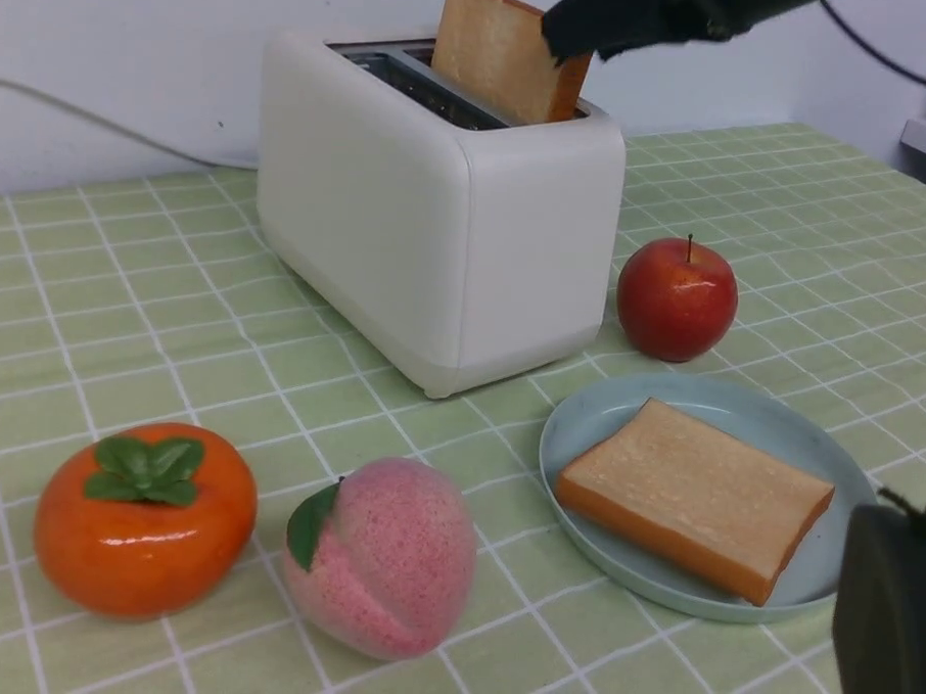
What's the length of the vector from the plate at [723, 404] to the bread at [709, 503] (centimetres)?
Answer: They're about 12.9 centimetres apart.
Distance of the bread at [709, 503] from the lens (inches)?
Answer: Depth: 17.7 inches.
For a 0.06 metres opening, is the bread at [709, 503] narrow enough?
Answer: no
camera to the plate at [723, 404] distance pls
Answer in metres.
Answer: It's roughly 0.567 metres from the lens.
